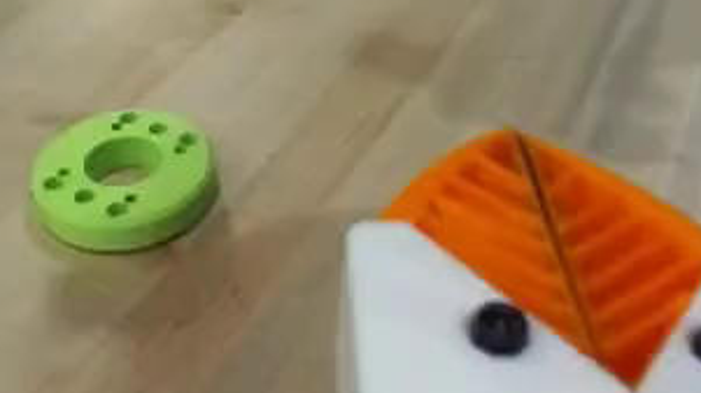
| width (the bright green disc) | 8.7cm. |
